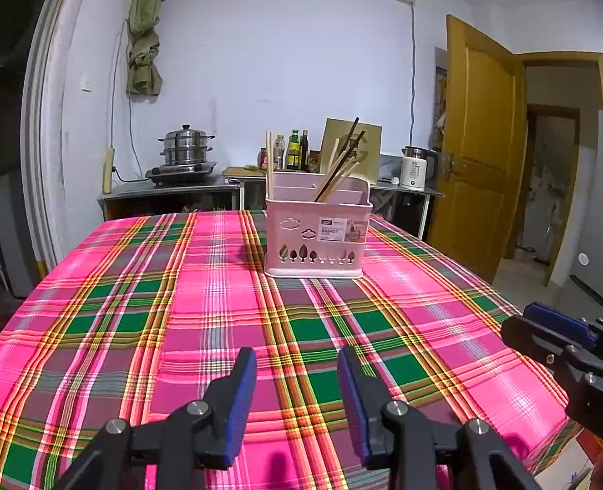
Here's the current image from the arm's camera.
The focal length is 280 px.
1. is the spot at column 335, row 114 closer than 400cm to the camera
Yes.
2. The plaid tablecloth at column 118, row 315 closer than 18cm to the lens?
No.
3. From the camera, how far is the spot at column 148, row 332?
25cm.
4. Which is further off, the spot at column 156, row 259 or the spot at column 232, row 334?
The spot at column 156, row 259.
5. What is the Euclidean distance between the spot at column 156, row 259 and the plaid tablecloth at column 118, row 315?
16cm.
